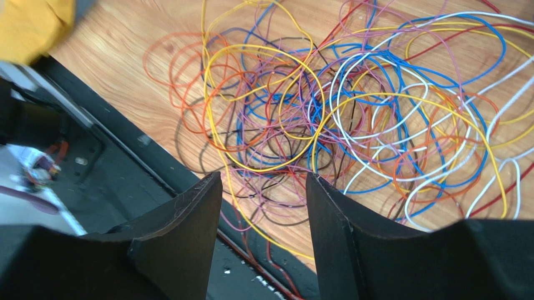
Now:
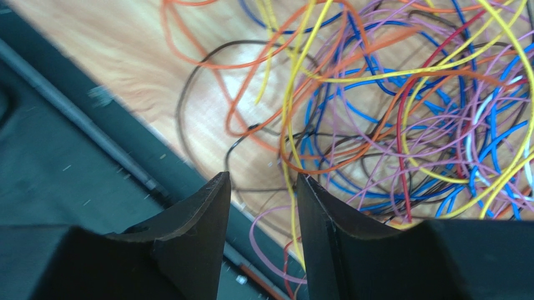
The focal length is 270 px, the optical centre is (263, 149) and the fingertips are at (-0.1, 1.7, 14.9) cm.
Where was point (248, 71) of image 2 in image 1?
[204, 107]
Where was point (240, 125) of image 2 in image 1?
[205, 137]
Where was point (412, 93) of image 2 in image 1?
[281, 100]
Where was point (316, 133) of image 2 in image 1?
[240, 131]
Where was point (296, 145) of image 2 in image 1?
[226, 138]
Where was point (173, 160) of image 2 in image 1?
[176, 168]
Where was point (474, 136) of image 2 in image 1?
[310, 111]
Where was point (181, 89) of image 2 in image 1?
[177, 125]
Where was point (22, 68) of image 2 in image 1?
[109, 132]
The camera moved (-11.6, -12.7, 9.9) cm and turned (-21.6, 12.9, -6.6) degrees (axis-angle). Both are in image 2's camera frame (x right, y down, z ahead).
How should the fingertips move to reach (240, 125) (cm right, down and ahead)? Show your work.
Same point in image 1: (205, 137)
Lens distortion: small
Without the rotation = (205, 137) rotated by (21.6, -12.9, 6.6) degrees = (135, 10)
Disparity in y = 10 - 125 = -115 px
Pixels from centre = 10 - 149 = -139 px
Depth = (focal length * move down - pixels from centre * move ahead) / disparity = (270 * (-12.7) - (-139) * 9.9) / (-115) = (-3429 - (-1376.1)) / (-115) = -2052.9 / (-115) = 17.9 cm
Right of the camera = (x - centre x) * depth / focal length = (240 - 263) * 17.9 / 270 = -1.5 cm
Down from the camera = (y - centre y) * depth / focal length = (125 - 149) * 17.9 / 270 = -1.6 cm
From the fingertips = (right, down, depth) - fingertips = (-1.5, -1.6, 17.9) - (-0.1, 1.7, 14.9) = (-1.4, -3.3, 3.0) cm
Would closing now pinch that exact spot? no
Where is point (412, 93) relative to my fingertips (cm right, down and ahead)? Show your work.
Same point in image 1: (281, 100)
Lens distortion: small
Without the rotation = (281, 100) rotated by (21.6, -12.9, 6.6) degrees = (230, -21)
Disparity in x = 230 - 412 = -182 px
Pixels from centre = 230 - 263 = -33 px
Depth = (focal length * move right - pixels from centre * move ahead) / disparity = (270 * (-11.6) - (-33) * 9.9) / (-182) = (-3132 - (-326.7)) / (-182) = -2805.3 / (-182) = 15.4 cm
Right of the camera = (x - centre x) * depth / focal length = (412 - 263) * 15.4 / 270 = 8.5 cm
Down from the camera = (y - centre y) * depth / focal length = (93 - 149) * 15.4 / 270 = -3.2 cm
From the fingertips = (right, down, depth) - fingertips = (8.5, -3.2, 15.4) - (-0.1, 1.7, 14.9) = (8.6, -4.9, 0.5) cm
Would closing now pinch that exact spot? no
